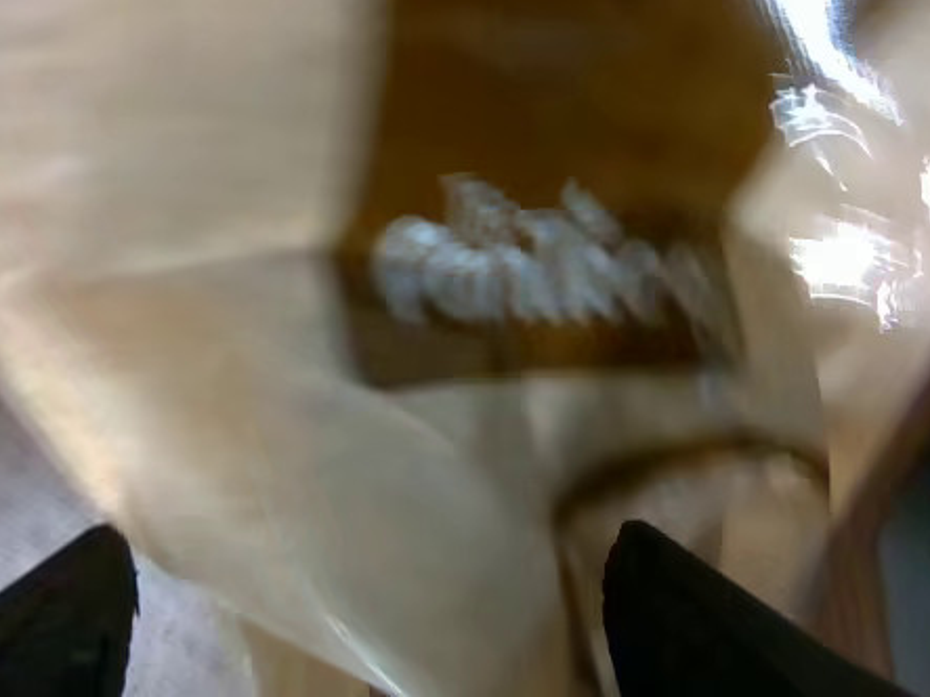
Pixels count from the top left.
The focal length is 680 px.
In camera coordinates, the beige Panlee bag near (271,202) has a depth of 10.5cm.
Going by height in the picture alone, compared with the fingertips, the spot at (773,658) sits lower.
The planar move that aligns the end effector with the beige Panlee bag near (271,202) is 1.7cm to the left and 4.2cm up.
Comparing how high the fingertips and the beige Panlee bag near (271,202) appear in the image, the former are lower.
